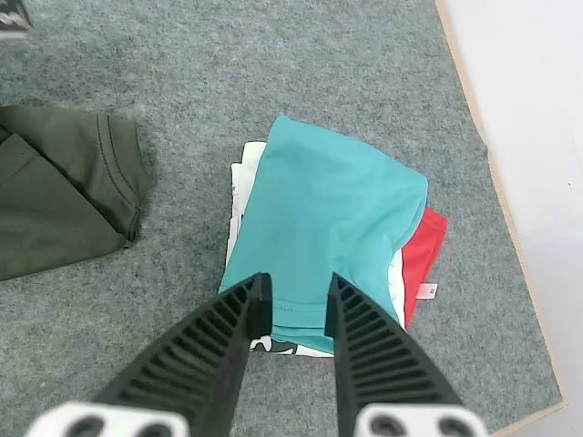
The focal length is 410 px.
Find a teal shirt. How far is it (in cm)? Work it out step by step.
Position in the image: (328, 219)
Edges: (296, 342), (359, 140)
Size in the image = √((359 - 296)² + (342 - 140)²) = 212 px
Physical size ≈ 16.4 cm
Distance from the camera = focal length · physical size / size in the image = 410 · 16.4 / 212 = 31.7 cm
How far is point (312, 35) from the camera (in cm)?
43.9
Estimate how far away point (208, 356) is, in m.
0.093
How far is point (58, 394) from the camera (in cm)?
26.2
